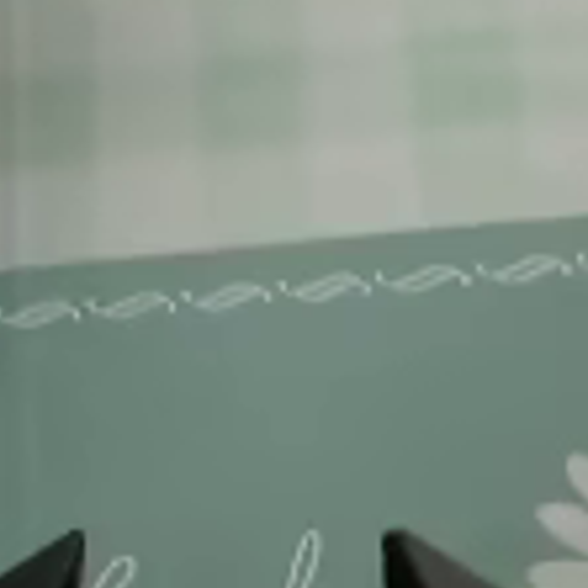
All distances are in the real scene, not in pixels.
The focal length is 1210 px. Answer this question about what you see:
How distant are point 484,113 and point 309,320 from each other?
4.08 inches

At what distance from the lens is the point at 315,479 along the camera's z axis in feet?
1.406

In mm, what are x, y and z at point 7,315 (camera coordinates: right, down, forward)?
(-109, 8, 457)

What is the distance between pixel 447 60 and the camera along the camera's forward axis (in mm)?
472

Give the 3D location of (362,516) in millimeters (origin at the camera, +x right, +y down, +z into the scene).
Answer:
(24, 78, 423)

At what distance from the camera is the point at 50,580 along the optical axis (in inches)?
6.60

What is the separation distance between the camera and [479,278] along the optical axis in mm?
446

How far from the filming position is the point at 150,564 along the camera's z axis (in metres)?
0.424

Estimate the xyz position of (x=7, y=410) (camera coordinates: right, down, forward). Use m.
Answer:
(-0.106, 0.043, 0.445)

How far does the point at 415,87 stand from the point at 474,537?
6.76 inches

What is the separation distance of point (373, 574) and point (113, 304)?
0.138m

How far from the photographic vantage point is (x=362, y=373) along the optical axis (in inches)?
17.28

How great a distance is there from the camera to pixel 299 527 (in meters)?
0.424

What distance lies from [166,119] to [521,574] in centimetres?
21.6

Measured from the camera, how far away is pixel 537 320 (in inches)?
17.32

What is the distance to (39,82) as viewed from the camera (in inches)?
19.01

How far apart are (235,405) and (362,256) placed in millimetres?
73

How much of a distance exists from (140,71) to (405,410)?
17.1 cm
